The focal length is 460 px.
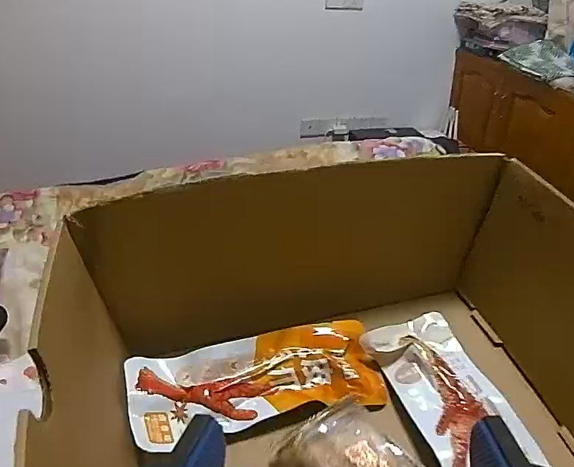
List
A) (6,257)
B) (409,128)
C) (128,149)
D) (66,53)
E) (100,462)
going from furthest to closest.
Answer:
(409,128) > (128,149) > (66,53) > (6,257) > (100,462)

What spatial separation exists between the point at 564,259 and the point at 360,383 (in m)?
0.155

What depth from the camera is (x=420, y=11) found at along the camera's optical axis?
1855mm

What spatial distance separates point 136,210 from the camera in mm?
256

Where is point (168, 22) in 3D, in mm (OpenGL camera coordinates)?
(-498, 862, -1663)

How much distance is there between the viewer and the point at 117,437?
0.714 feet

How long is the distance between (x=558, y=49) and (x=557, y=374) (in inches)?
72.51

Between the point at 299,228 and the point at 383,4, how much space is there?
6.159ft

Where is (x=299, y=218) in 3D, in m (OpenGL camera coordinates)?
(0.008, 0.010, -0.288)

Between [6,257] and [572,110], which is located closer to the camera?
[6,257]

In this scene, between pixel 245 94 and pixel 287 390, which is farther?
pixel 245 94

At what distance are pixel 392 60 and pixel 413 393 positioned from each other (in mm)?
1978

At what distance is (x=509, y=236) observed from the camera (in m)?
0.300

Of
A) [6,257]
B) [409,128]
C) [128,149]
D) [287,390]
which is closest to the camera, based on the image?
[287,390]

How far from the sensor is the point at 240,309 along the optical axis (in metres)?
0.310

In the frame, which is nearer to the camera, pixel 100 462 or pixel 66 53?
pixel 100 462

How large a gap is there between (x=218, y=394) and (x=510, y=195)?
0.794 ft

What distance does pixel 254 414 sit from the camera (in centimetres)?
25.5

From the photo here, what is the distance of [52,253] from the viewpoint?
0.212m

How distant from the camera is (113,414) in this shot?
0.226 metres

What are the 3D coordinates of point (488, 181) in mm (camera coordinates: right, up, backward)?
(146, 42, -310)

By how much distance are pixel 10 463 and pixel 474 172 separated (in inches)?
15.02

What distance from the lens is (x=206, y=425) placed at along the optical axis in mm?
104
